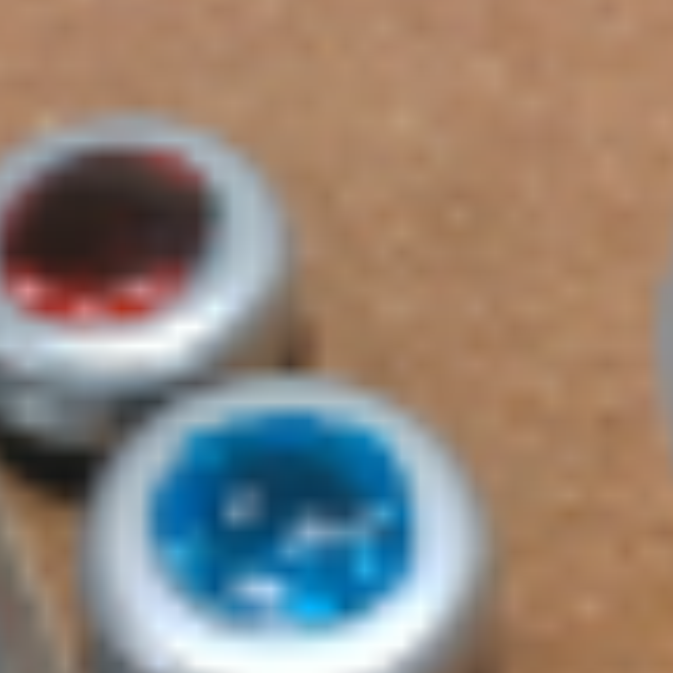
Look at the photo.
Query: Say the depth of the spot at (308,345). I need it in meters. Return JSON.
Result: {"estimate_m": 0.386}
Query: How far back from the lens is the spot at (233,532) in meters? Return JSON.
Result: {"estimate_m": 0.311}
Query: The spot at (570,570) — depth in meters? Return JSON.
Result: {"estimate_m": 0.353}
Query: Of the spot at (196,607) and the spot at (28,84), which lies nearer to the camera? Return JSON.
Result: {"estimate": "spot at (196,607)"}
